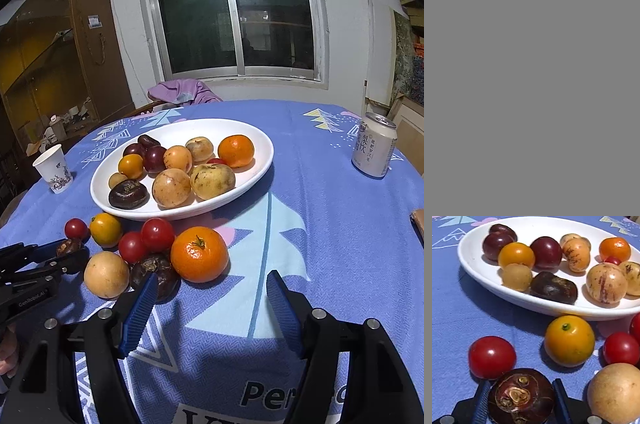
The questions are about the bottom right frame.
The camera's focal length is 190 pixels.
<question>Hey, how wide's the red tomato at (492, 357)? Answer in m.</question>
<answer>0.032 m</answer>
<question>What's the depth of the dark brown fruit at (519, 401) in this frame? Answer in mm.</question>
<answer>103 mm</answer>
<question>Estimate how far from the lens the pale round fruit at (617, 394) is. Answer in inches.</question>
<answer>4.0 in</answer>
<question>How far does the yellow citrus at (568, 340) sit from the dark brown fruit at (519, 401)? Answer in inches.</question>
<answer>2.0 in</answer>
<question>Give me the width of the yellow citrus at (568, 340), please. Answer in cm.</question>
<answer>3.6 cm</answer>
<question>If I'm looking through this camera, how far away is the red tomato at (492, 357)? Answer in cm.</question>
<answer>11.8 cm</answer>
